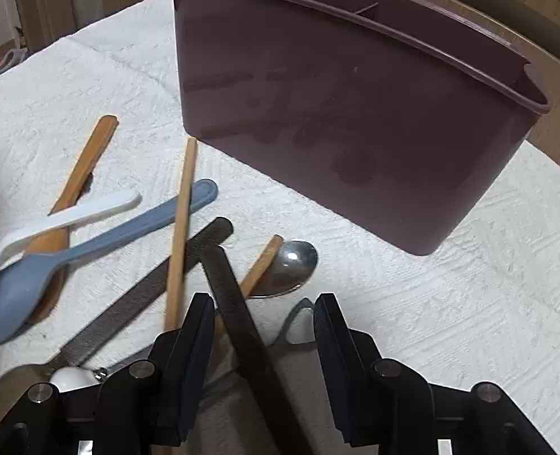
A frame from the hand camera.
### Depth check: is the black flat handle at (147, 297) in front of the spot at (171, 188) from the camera's point of view? Answer yes or no.
Yes.

### distance from camera to the dark spoon at (242, 314)?
Around 0.144 meters.

### Camera-to-steel spoon at (291, 266) range?
Around 0.166 meters.

### Can you tell how far the spot at (92, 375) is from the camera?
Around 0.120 meters.

